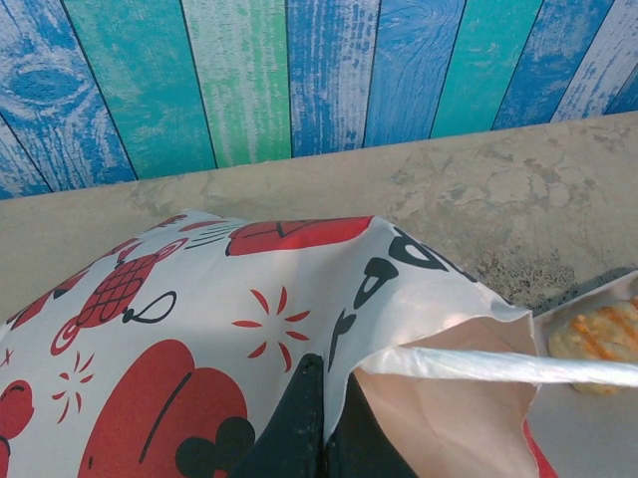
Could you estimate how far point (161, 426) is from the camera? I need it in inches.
Approx. 5 inches

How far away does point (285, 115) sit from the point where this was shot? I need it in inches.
Approx. 18 inches

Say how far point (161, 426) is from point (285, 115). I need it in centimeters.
Approx. 39 centimeters

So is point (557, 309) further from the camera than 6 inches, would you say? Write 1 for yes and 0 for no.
1

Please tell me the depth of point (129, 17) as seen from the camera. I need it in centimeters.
Approx. 34 centimeters

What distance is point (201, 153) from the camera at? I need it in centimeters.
Approx. 46 centimeters

